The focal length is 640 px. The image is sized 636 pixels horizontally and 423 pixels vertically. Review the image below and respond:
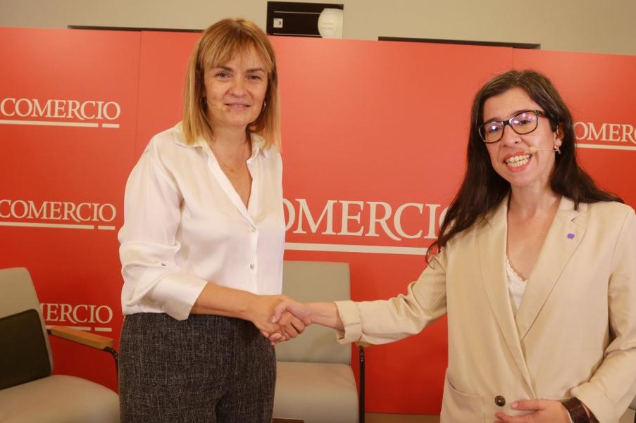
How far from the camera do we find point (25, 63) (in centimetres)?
429

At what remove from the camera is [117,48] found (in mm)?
4252

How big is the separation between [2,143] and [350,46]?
7.80ft

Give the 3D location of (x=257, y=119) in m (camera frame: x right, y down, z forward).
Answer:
(-0.18, -0.28, 1.93)

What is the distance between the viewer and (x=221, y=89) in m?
1.74

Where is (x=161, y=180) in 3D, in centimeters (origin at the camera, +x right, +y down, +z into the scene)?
(-40, -8, 166)

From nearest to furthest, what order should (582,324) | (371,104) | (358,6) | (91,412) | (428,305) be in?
(582,324) → (428,305) → (91,412) → (371,104) → (358,6)

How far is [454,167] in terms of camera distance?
13.8 ft

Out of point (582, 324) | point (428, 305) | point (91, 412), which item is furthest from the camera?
point (91, 412)

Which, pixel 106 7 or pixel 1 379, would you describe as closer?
pixel 1 379

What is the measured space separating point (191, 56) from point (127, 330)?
763 mm

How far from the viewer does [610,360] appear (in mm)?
1482

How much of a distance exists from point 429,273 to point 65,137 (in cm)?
322

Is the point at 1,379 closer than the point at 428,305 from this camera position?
No

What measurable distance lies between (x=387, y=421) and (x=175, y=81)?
261 cm

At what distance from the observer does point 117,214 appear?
4.27m

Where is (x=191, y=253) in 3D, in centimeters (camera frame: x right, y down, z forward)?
(-33, 11, 170)

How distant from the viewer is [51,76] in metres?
4.30

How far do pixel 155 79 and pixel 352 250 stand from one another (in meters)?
1.71

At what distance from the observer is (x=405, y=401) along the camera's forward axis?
4.30 meters

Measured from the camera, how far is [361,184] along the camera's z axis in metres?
4.21

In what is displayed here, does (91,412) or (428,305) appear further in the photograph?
(91,412)

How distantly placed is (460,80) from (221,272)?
2.93 meters
